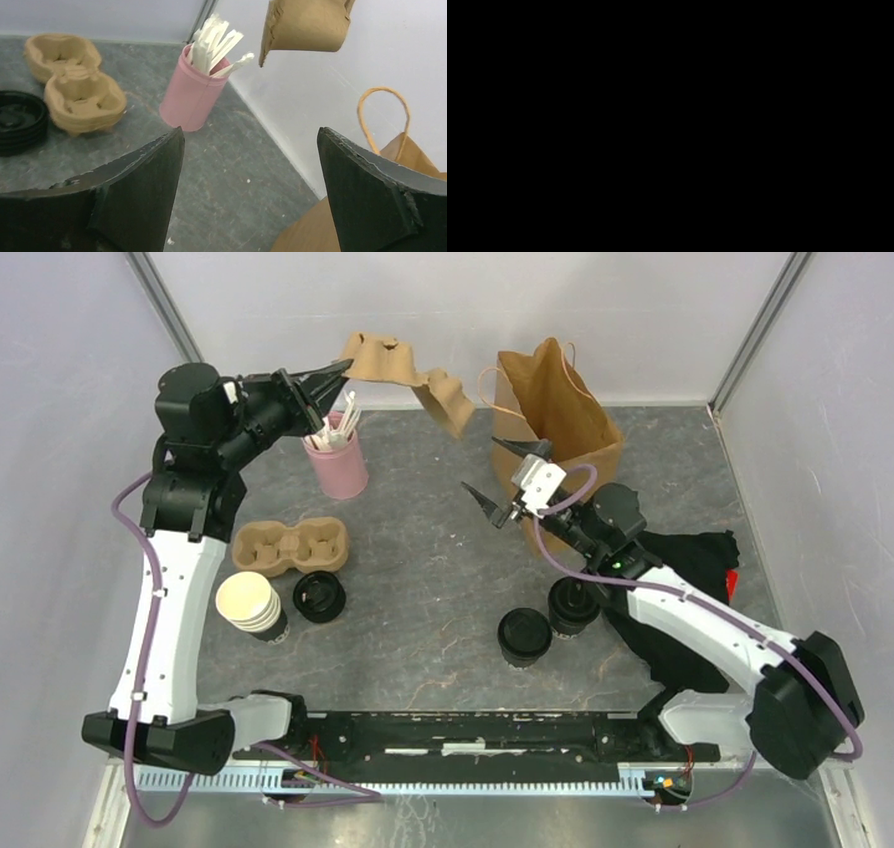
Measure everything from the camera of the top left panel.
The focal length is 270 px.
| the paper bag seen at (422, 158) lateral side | right |
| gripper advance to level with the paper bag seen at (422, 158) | 7.0 cm |
